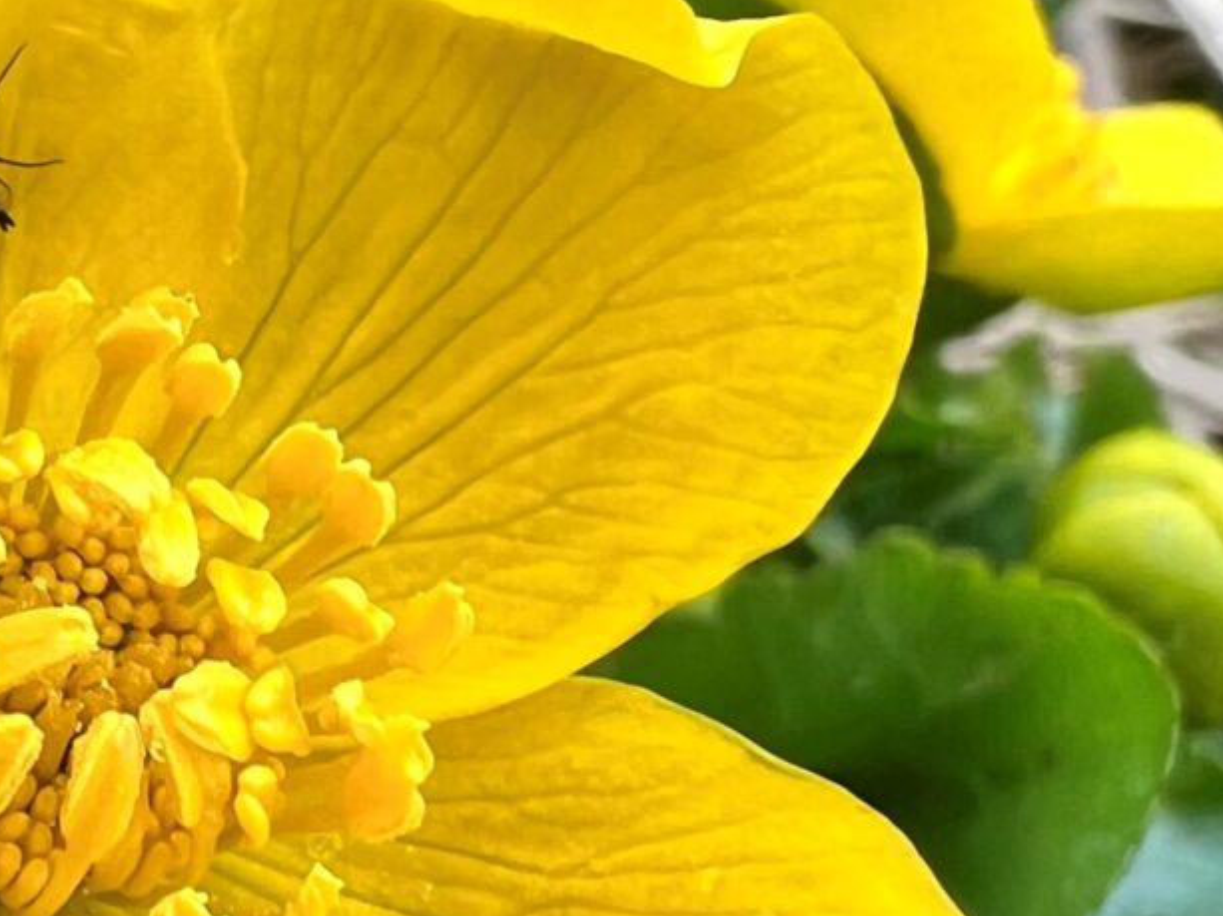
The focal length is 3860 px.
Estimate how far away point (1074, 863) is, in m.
0.092
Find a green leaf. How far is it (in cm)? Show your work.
Position in the image: (946, 719)
Edge pixels: (713, 597), (1142, 829)
Size in pixels = sqrt((1142 - 713)^2 + (829 - 597)^2) = 488 px
Actual size: about 1.2 cm
Distance = focal length * actual size / size in pixels = 3860 * 1.2 / 488 = 9.5 cm
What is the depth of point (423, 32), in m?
0.082
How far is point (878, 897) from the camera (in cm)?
7.8
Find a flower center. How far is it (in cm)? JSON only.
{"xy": [72, 655], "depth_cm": 7.6}
